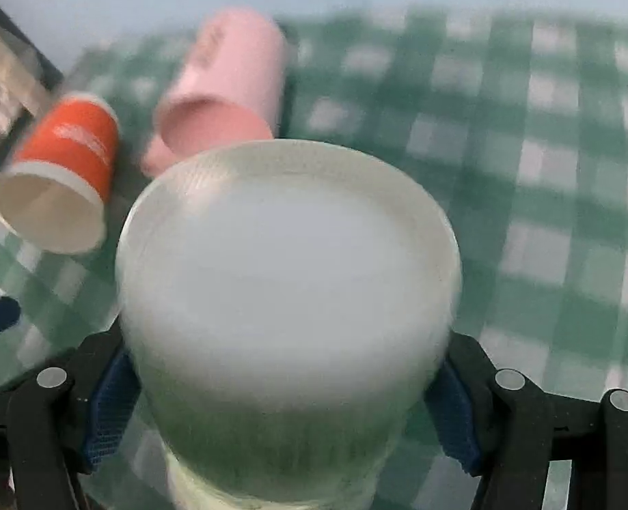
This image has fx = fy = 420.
Which is the more distant of the spot at pixel (105, 319) and the spot at pixel (193, 326)? Tell me briefly.
The spot at pixel (105, 319) lies farther out.
Which is the more distant of the spot at pixel (364, 82) and the spot at pixel (472, 355)? Tell me briefly.
The spot at pixel (364, 82) lies farther out.
Which is the more distant of the spot at pixel (585, 222) and the spot at pixel (338, 175)? Tell me briefly.
The spot at pixel (585, 222) lies farther out.
What's the spatial distance between the spot at pixel (105, 319) and the green leaf-print paper cup seen at (291, 293)? Round it. Tell me briefly.
approx 22 cm
More than 4 cm between the camera and the green leaf-print paper cup seen at (291, 293)? Answer yes or no.
yes
